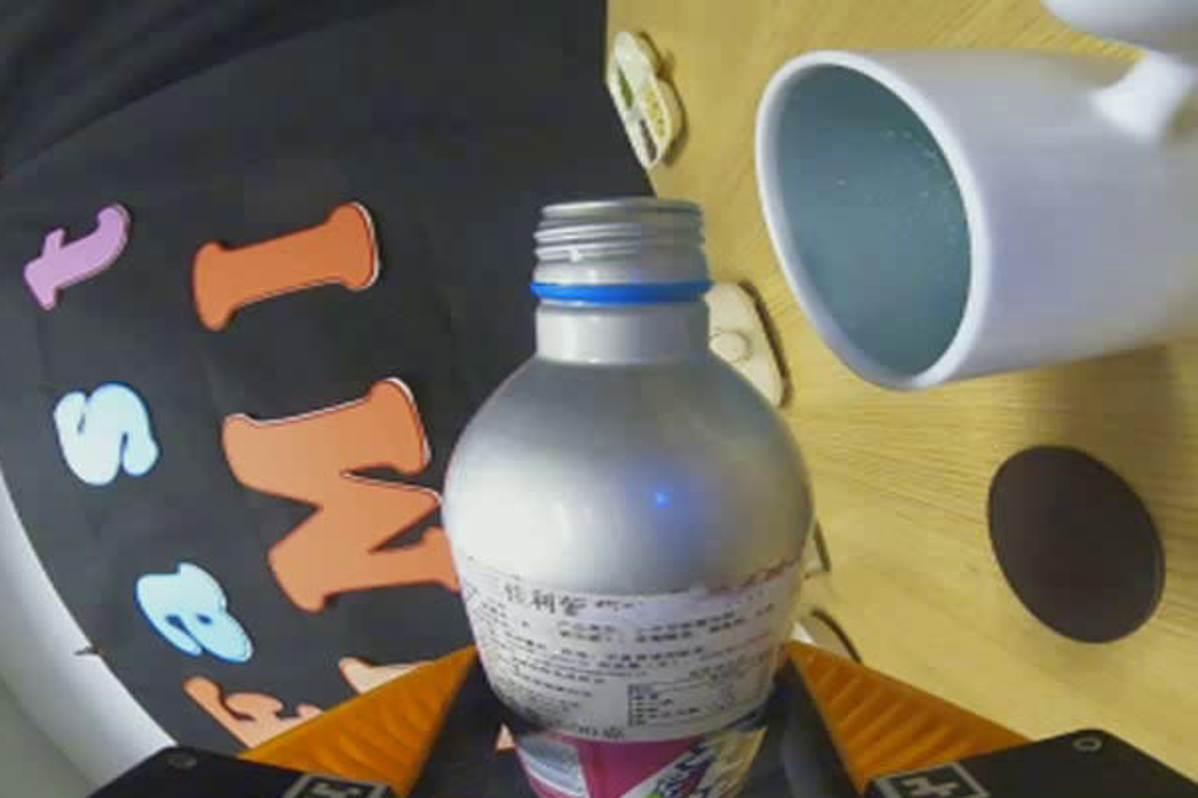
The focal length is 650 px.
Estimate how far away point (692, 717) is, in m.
0.106
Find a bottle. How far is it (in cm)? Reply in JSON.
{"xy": [624, 479], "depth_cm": 9.2}
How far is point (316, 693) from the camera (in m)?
0.787
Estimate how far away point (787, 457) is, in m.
0.105
